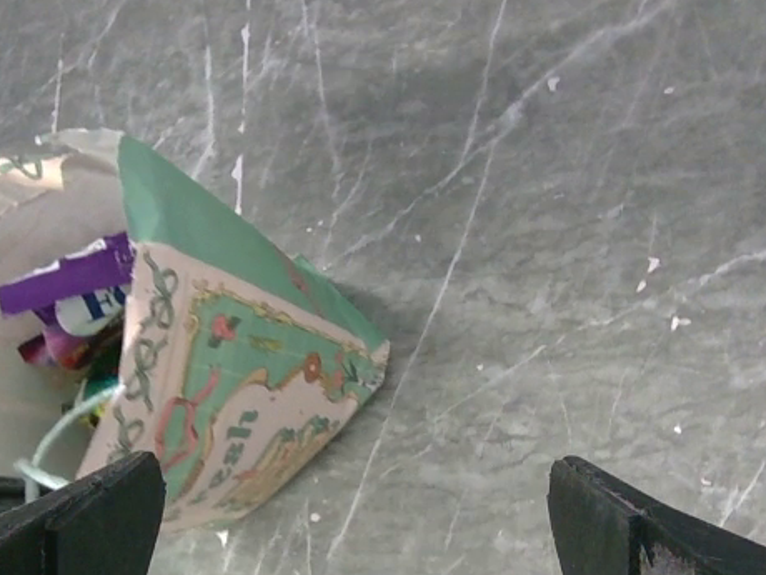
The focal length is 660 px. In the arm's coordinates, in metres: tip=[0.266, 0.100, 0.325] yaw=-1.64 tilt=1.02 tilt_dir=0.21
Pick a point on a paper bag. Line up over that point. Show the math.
Paper bag: pixel (235, 390)
Where the gripper would land: (568, 443)
Gap right in the image ≈ -0.138 m
Gap up in the image ≈ 0.027 m
Image right, in the arm's axes = (cos(yaw), sin(yaw)) = (cos(-1.64), sin(-1.64)) = (-0.069, -0.998)
Image up, in the arm's axes = (-sin(yaw), cos(yaw)) = (0.998, -0.069)
Move = gap right * image right + gap up * image up = -0.138 * (-0.069, -0.998) + 0.027 * (0.998, -0.069) = (0.036, 0.136) m
Target = tip + move = (0.266, 0.100) + (0.036, 0.136) = (0.302, 0.236) m
Length of the move = sqrt(0.036^2 + 0.136^2) = 0.141 m
Lined up before the move (within 0.02 m)? 0.141 >= 0.02, so no
